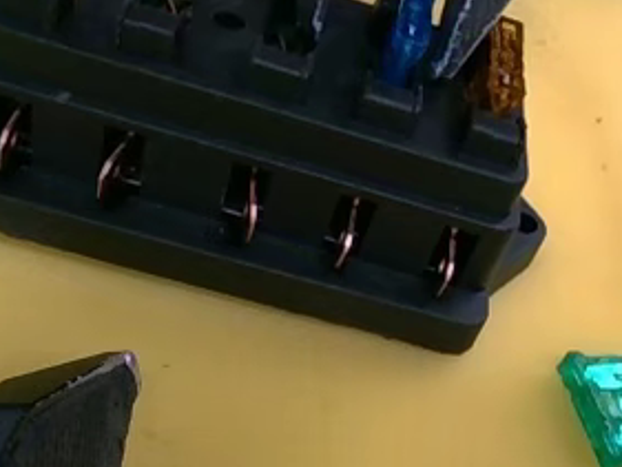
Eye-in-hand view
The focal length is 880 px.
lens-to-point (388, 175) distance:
12.3 cm.
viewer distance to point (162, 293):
12.9 cm.
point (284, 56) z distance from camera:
12.0 cm.
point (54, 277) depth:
12.7 cm.
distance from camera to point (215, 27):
12.8 cm.
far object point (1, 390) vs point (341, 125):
Point (341, 125).
